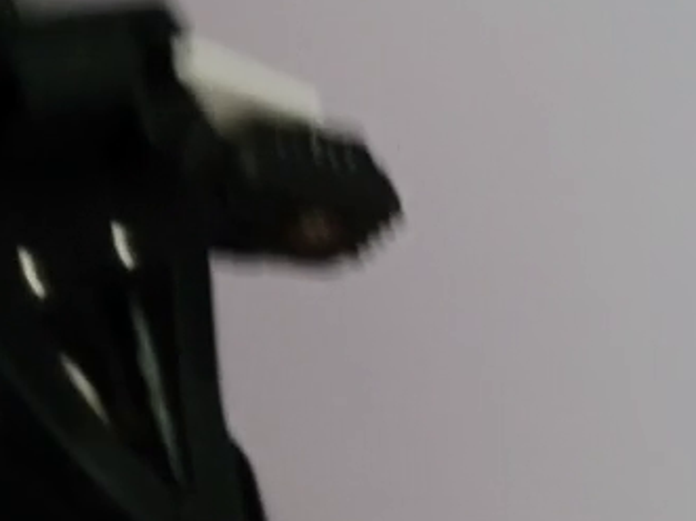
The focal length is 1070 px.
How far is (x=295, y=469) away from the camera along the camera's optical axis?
72.6cm

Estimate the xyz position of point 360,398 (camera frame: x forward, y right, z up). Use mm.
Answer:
(717, 9, -92)

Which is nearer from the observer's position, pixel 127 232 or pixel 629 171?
pixel 127 232

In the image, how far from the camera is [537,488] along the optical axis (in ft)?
2.168

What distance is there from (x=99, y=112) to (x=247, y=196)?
6.3cm

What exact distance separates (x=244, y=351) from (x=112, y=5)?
570 mm

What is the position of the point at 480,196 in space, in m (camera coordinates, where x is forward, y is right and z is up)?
(0.708, 0.087, 0.042)

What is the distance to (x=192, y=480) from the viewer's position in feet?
0.660

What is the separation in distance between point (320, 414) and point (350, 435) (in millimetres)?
26

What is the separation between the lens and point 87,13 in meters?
0.193

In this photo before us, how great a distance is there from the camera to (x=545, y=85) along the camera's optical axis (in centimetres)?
70.4

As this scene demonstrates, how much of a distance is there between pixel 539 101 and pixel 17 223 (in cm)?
55.3

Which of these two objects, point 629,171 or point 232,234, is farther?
point 629,171

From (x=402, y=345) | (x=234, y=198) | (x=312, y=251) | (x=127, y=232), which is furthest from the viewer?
(x=402, y=345)

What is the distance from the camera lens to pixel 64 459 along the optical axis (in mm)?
186

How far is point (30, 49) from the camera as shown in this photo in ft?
0.595

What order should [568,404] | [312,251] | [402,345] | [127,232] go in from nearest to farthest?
[127,232] < [312,251] < [568,404] < [402,345]

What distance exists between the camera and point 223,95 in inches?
9.92

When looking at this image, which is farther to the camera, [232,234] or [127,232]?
[232,234]

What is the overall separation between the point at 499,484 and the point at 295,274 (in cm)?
20.5

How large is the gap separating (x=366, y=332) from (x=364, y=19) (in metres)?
0.225

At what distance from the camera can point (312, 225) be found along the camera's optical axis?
0.271m

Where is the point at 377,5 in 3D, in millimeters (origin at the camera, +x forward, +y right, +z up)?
(761, 21, 182)
